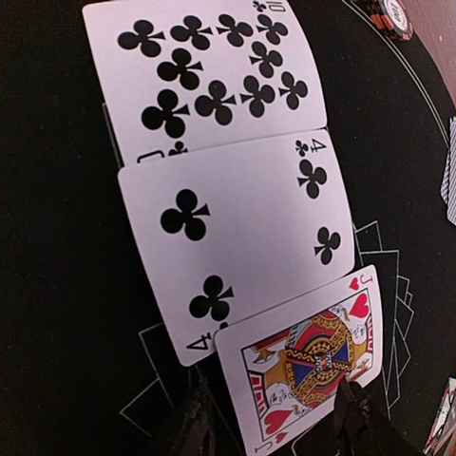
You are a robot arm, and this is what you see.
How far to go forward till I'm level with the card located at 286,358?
21 mm
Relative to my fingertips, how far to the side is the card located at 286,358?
right by 4 mm
